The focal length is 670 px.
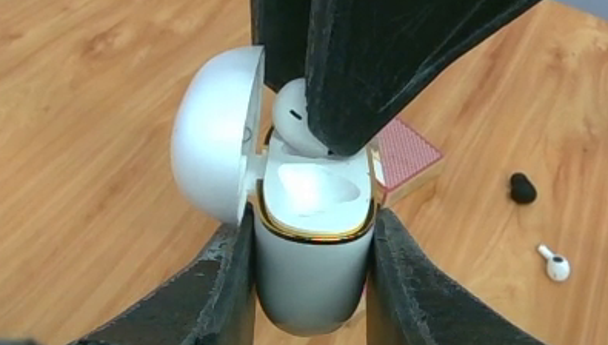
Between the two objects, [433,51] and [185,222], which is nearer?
[433,51]

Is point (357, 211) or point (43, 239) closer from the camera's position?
point (357, 211)

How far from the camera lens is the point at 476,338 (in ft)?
0.271

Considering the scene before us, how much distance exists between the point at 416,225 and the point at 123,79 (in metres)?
0.262

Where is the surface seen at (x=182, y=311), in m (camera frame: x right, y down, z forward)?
(-0.016, 0.019, 0.091)

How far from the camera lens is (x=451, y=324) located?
88 mm

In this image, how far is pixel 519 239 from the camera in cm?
48.7

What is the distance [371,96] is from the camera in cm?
12.2

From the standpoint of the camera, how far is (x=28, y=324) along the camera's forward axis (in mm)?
395

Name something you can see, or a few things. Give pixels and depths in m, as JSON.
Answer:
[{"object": "white earbud", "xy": [296, 114], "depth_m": 0.125}, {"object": "white charging case", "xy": [311, 268], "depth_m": 0.117}]

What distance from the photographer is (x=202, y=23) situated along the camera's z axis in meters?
0.605

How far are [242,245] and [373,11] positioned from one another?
47 mm

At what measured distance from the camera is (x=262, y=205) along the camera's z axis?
119 millimetres

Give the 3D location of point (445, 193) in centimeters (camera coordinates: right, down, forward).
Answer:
(10.8, 1.5, 50.9)

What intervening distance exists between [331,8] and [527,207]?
0.436 meters

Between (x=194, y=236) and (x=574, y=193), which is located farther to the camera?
(x=574, y=193)

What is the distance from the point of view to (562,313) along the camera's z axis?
449mm
